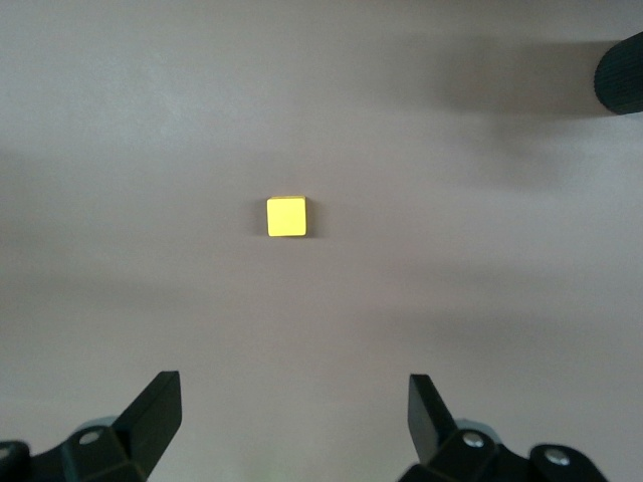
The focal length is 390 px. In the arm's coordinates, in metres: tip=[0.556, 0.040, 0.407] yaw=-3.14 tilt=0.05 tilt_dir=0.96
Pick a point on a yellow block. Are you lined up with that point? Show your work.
Yellow block: pixel (286, 210)
Where the gripper would land: (321, 239)
Error right in the image ≈ -0.045 m
Error up in the image ≈ 0.047 m
Image right, in the arm's axes = (cos(yaw), sin(yaw)) = (cos(-3.14), sin(-3.14)) = (-1.000, -0.002)
Image up, in the arm's axes = (-sin(yaw), cos(yaw)) = (0.002, -1.000)
Move = error right × image right + error up × image up = -0.045 × (-1.000, -0.002) + 0.047 × (0.002, -1.000) = (0.045, -0.047) m
Goal = tip + move = (0.556, 0.040) + (0.045, -0.047) = (0.601, -0.007) m
Length of the move = √(0.045² + (-0.047)²) = 0.065 m
Lined up (within 0.02 m)? 0.065 ≥ 0.02, so no
